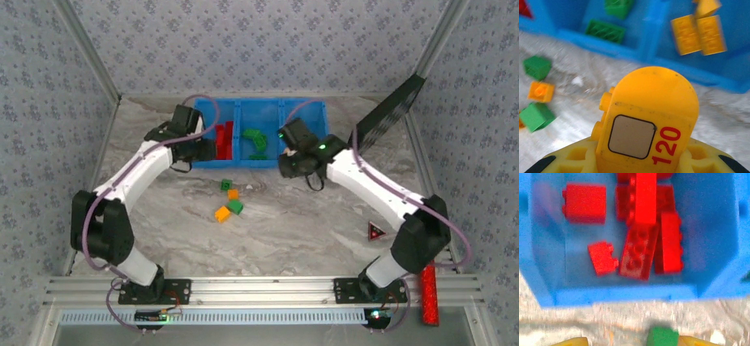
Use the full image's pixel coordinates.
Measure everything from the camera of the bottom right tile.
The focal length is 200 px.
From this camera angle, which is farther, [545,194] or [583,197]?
[583,197]

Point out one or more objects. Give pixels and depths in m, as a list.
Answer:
- green brick (662,345): 0.203 m
- red bricks (644,228): 0.203 m

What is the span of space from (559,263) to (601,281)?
5.2cm

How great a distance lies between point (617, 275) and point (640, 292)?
54mm

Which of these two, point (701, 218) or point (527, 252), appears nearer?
point (527, 252)

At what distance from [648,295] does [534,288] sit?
3.71 inches

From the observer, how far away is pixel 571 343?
7.9 centimetres

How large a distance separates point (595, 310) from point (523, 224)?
13.6 centimetres

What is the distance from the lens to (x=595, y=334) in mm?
216

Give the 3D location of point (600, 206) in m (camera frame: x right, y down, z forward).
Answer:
(-0.034, -0.054, 0.201)

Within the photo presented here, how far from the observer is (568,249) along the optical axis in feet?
0.72

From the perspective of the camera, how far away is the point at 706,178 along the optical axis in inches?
6.82

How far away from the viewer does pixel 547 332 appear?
0.21 meters

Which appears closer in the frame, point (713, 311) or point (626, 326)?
point (626, 326)

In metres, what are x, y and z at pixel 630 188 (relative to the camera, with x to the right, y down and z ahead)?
(-0.004, -0.066, 0.191)

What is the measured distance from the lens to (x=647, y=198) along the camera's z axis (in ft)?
0.61

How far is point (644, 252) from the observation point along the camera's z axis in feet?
0.68

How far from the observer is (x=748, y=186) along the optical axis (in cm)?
14.2
